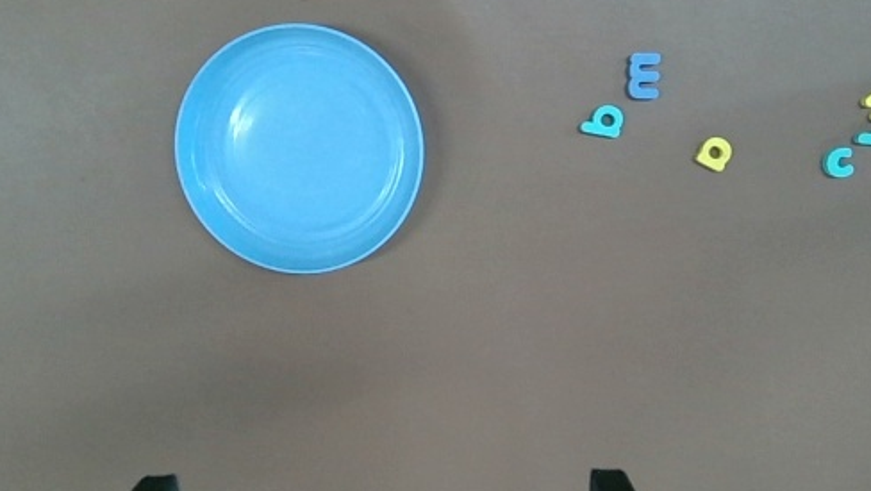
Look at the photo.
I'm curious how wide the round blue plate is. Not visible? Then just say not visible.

Best guess: 7.7 in.

